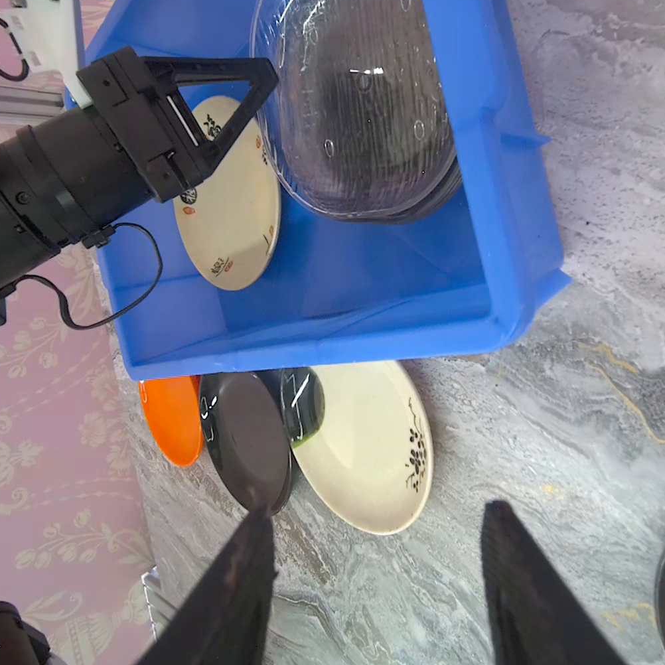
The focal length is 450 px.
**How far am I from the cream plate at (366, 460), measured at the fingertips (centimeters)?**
27.0cm away.

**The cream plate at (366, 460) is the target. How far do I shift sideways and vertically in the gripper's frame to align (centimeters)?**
Move the gripper 0.7cm to the left and 19.1cm down.

